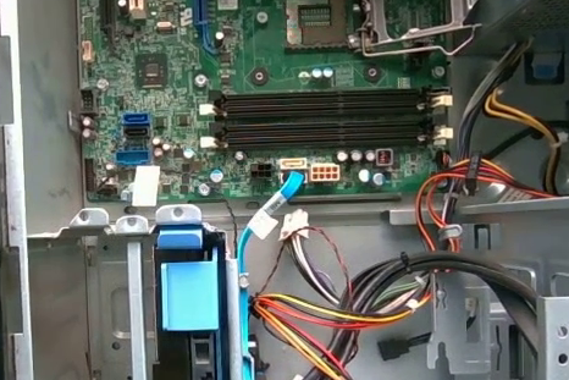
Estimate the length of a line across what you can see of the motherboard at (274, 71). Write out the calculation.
Real span ≈ 24.5 cm
Opposite edges: (81, 71), (447, 71)
Span in pixels = 447 - 81 = 366 px
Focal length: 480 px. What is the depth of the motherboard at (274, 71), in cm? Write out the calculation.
Depth = focal length × real span / span in pixels = 480 × 24.5 / 366 = 32.1 cm
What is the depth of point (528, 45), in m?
0.303
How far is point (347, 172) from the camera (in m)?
0.322
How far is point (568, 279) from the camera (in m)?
0.212
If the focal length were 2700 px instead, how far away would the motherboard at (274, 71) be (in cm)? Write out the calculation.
Depth = focal length × real span / span in pixels = 2700 × 24.5 / 366 = 180.7 cm
